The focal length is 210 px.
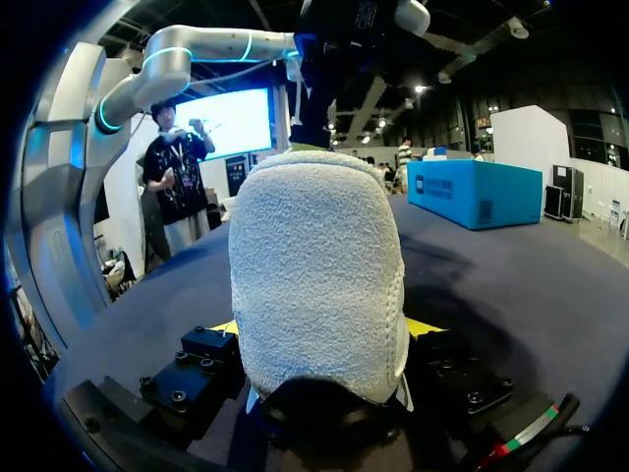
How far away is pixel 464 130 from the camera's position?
457.5 centimetres

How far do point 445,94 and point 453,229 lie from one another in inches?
282.23

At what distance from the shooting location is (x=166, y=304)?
196 mm

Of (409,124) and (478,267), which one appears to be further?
(409,124)

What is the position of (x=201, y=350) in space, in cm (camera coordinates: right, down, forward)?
(-5.3, 4.6, 6.6)

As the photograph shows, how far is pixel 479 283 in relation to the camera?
0.601 feet

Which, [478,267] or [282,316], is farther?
[478,267]

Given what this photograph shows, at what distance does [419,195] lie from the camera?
1.878 ft

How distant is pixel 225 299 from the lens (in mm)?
210

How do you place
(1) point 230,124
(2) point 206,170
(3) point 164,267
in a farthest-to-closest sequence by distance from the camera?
(2) point 206,170 → (1) point 230,124 → (3) point 164,267

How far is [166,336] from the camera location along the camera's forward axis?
142mm

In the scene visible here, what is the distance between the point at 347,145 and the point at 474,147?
4029 mm

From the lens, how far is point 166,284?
0.247 meters

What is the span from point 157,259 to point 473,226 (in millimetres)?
3056

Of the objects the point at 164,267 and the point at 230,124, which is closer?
the point at 164,267

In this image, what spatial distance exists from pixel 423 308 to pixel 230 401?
173mm

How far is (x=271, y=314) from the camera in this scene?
0.177 feet

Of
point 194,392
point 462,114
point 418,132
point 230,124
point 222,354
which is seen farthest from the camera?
point 418,132

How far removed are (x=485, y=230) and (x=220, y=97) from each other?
2.130 metres

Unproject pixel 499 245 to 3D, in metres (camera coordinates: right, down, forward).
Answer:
(0.290, 0.006, 0.261)

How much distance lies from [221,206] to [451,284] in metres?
4.424

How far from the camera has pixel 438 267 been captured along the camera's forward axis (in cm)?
23.1

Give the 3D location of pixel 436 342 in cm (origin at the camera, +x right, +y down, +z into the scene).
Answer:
(4.5, 4.1, 6.9)
